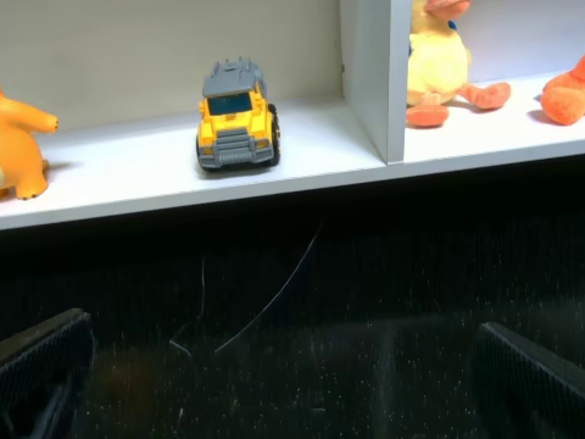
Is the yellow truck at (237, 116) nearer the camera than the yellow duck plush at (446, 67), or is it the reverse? The yellow truck
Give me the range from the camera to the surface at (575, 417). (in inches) 2.7 in
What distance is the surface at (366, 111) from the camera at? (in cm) 33.9 cm
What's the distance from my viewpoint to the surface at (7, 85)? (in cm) 42.3 cm
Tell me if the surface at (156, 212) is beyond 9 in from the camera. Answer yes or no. Yes
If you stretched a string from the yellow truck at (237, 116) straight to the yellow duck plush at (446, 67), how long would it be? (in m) 0.190 m
